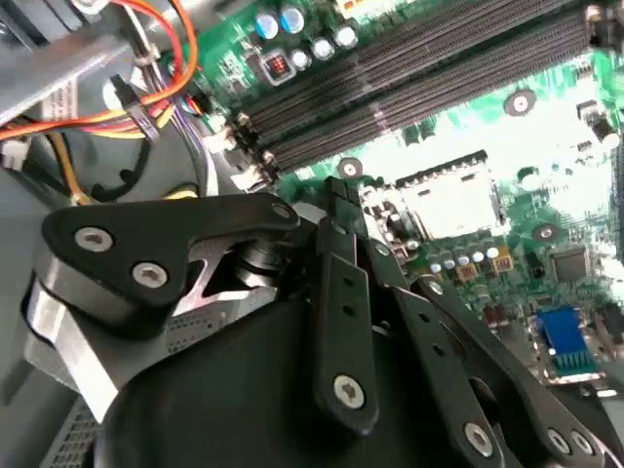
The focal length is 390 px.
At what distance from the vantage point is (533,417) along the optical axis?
0.270 feet

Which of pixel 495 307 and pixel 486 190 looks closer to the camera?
pixel 486 190

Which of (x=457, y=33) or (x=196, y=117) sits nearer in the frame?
(x=457, y=33)

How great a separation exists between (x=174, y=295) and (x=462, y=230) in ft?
0.529

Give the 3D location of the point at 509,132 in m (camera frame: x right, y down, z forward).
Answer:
(0.084, -0.042, 0.162)

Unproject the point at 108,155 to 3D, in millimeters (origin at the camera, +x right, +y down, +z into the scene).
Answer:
(-106, -40, 201)

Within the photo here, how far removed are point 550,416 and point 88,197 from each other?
0.753ft

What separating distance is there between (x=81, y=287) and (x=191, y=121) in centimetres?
12.3

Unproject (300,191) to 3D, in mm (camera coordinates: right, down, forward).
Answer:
(-5, -20, 193)

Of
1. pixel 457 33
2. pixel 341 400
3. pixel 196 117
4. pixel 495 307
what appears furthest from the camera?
pixel 495 307

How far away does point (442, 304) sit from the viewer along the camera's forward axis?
0.114 metres

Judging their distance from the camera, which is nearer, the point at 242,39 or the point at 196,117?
the point at 242,39

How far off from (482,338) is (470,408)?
3.6 centimetres

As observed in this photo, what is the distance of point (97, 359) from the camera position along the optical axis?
0.063 m

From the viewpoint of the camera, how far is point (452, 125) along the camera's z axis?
16.2cm

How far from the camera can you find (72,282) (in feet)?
0.212

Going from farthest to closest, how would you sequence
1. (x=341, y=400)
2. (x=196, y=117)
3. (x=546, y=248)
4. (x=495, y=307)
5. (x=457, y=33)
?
(x=495, y=307)
(x=546, y=248)
(x=196, y=117)
(x=457, y=33)
(x=341, y=400)

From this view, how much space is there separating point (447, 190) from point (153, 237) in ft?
0.459

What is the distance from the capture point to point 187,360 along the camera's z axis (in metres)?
0.063

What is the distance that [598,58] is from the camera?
14.0 cm

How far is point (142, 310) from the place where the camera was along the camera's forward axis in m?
0.066

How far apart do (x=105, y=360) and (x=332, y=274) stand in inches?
1.98

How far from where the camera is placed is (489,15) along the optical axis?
13.1 cm
